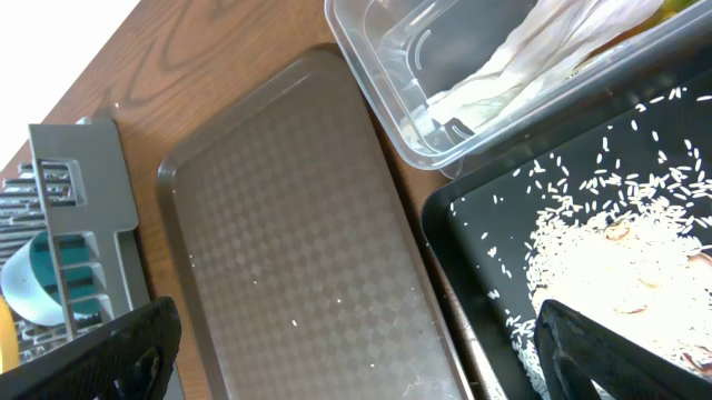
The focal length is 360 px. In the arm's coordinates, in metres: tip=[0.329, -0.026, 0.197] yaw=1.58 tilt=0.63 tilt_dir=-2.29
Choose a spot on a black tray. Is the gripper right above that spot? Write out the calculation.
Black tray: pixel (478, 256)
Spot straight below the gripper: (482, 239)
Gap right in the image ≈ -0.002 m
Gap up in the image ≈ -0.014 m
Image right, in the arm's axes = (cos(yaw), sin(yaw)) = (cos(1.58), sin(1.58)) = (-0.009, 1.000)
Image up, in the arm's axes = (-sin(yaw), cos(yaw)) = (-1.000, -0.009)
Move = gap right · image right + gap up · image up = -0.002 · (-0.009, 1.000) + (-0.014) · (-1.000, -0.009) = (0.014, -0.002) m
New position = tip + move = (0.329, -0.026) + (0.014, -0.002) = (0.343, -0.028) m
Distance to move = √(0.014² + (-0.002)²) = 0.014 m
Lined up (within 0.02 m)? 0.014 < 0.02, so yes
